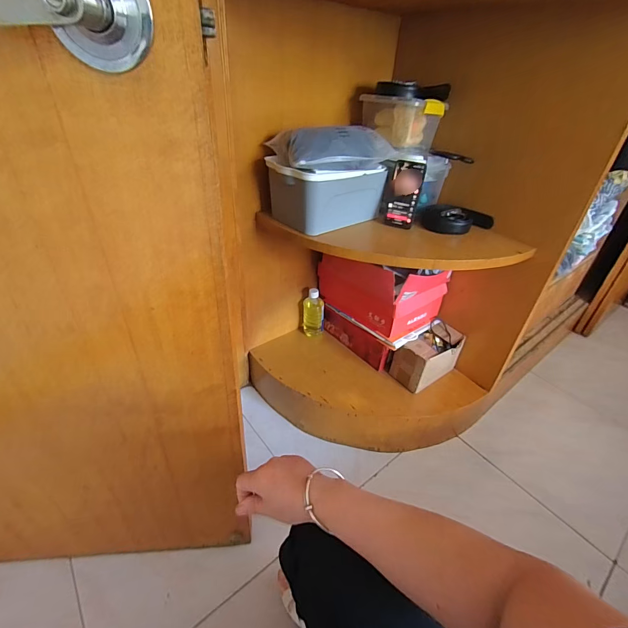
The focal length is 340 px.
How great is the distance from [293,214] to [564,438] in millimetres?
1231

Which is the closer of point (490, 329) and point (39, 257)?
point (39, 257)

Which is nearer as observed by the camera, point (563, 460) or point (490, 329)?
point (490, 329)

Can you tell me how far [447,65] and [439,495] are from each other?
3.732 ft

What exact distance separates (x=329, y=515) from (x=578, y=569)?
0.887 meters

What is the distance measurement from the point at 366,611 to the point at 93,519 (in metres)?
0.578

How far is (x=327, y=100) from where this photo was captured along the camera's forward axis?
0.883 m

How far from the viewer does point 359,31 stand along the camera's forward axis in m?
0.844

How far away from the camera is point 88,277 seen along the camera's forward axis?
37.3 cm

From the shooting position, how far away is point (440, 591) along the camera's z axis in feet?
0.996

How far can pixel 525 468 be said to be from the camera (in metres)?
1.120

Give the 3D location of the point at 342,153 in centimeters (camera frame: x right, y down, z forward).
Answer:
(6.5, -36.2, 77.5)

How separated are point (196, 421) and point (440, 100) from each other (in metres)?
0.893

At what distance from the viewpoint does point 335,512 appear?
0.367 metres

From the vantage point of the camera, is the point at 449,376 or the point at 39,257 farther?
the point at 449,376

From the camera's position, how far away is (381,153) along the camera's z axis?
2.746 feet

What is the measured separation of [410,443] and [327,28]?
111.1 centimetres

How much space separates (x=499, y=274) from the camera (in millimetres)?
943

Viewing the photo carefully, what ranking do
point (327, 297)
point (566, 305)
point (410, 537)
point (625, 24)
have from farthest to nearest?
point (566, 305) > point (327, 297) > point (625, 24) > point (410, 537)

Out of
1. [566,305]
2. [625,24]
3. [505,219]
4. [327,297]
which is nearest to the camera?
[625,24]

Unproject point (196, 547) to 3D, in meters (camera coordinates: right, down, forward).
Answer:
(-0.260, 0.516, 0.759)

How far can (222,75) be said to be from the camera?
69.2cm

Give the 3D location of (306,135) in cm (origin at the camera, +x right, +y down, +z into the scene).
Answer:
(-1.5, -37.8, 73.0)
